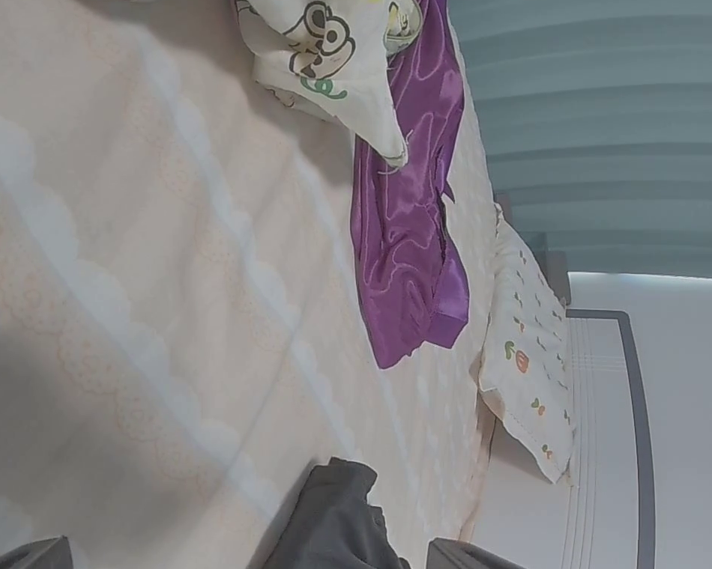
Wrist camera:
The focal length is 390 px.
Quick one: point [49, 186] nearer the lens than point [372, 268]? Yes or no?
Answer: Yes
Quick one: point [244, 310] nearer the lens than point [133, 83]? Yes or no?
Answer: No
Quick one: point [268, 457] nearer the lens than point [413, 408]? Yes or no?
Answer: Yes
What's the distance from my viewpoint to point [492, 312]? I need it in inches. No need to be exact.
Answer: 35in
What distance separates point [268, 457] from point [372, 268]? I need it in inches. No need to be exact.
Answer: 6in
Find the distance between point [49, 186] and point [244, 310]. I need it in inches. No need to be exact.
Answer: 4in
